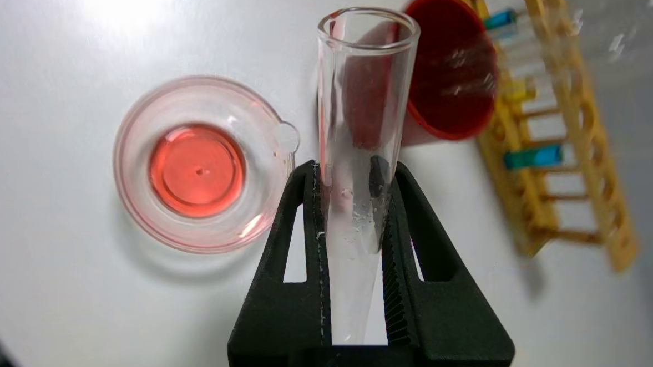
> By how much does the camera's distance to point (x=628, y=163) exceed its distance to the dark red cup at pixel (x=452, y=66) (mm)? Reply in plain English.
The additional distance from the camera to point (x=628, y=163), beyond the dark red cup at pixel (x=452, y=66), is 225 millimetres.
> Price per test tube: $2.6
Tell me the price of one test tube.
$2.6
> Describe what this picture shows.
A black gripper holds a clear tube over a pale surface, with a clear dish containing something red, a red cup and a yellowish rack of tubes nearby.
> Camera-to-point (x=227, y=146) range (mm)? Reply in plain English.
The camera sees point (x=227, y=146) at a depth of 222 millimetres.
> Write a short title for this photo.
Gripper Holding a Clear Tube
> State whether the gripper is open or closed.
Closed around a clear tube
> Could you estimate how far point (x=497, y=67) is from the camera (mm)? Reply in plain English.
The distance between the lens and point (x=497, y=67) is 215 millimetres.
